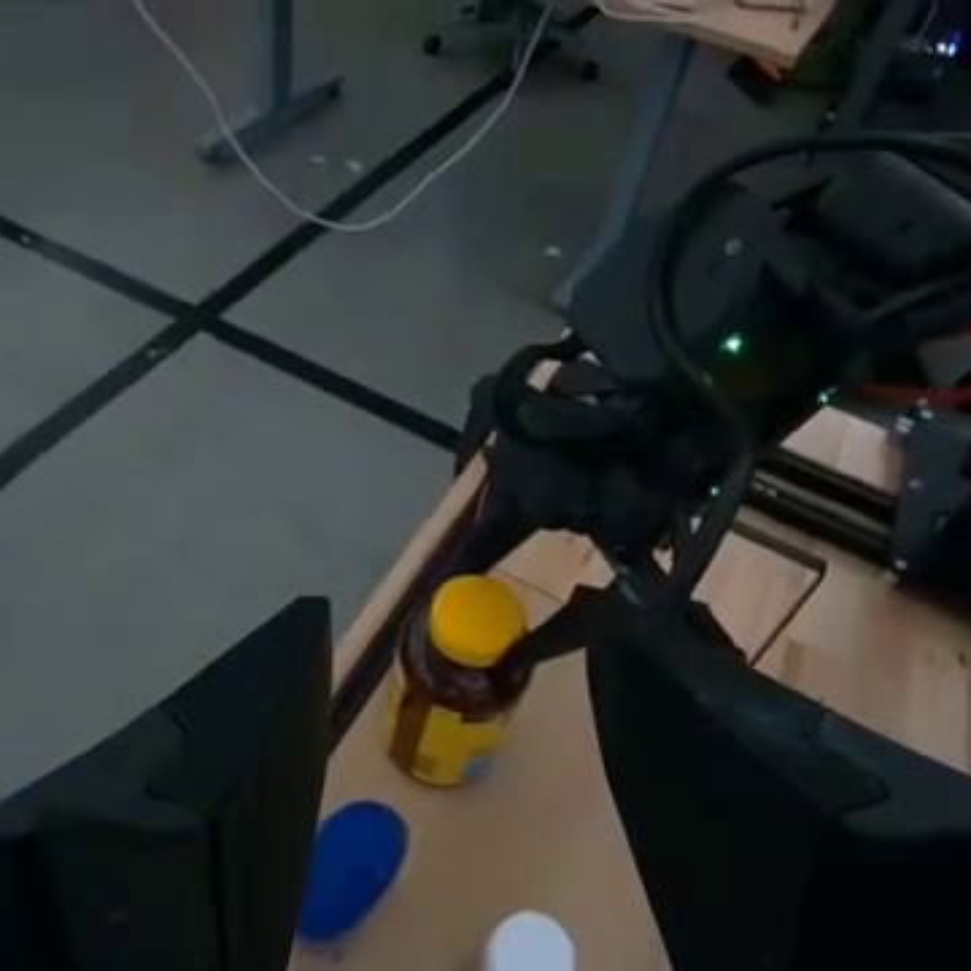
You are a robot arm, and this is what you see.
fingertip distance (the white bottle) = 341 millimeters.
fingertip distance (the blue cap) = 321 millimeters.
